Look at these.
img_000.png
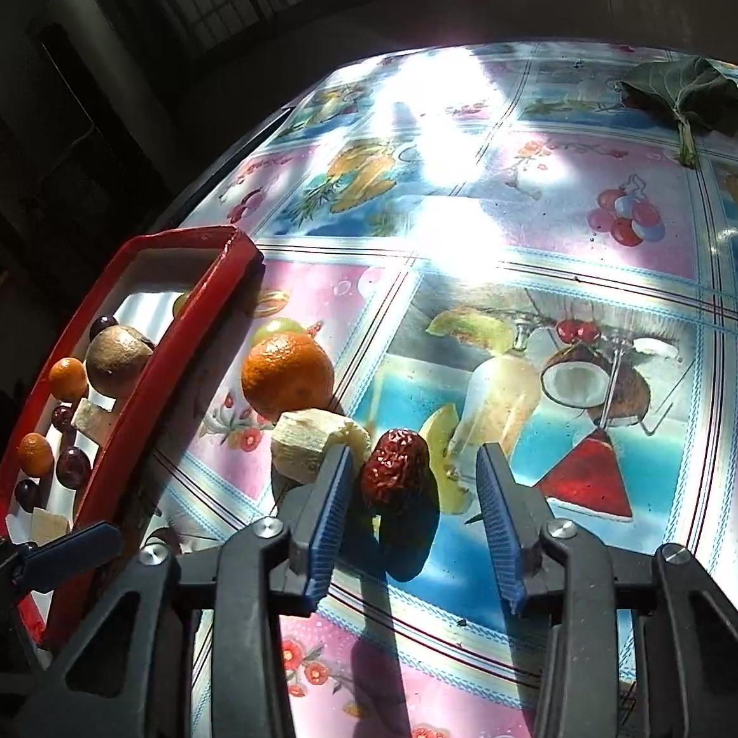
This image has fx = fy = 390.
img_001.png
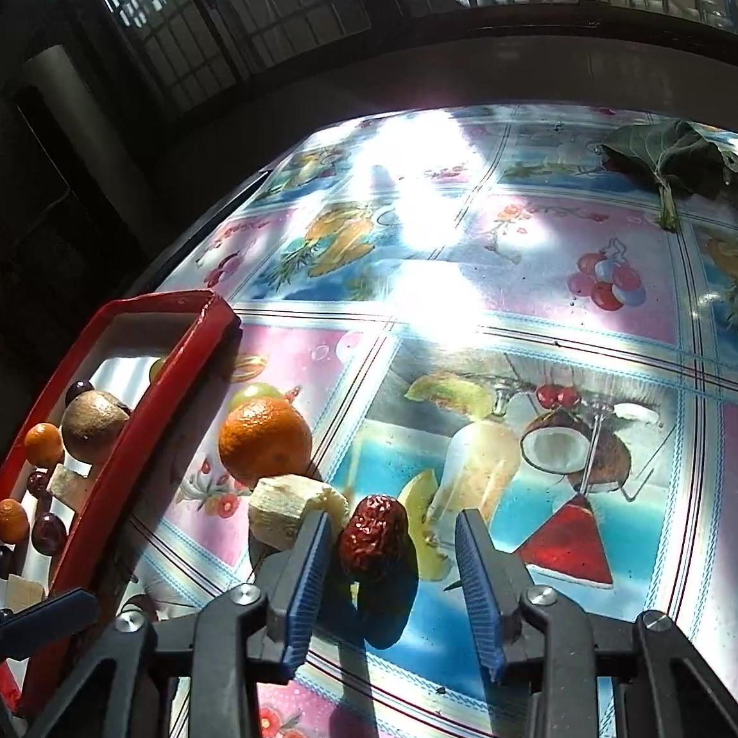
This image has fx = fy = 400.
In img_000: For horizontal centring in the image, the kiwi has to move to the right.
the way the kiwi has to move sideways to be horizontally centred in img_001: right.
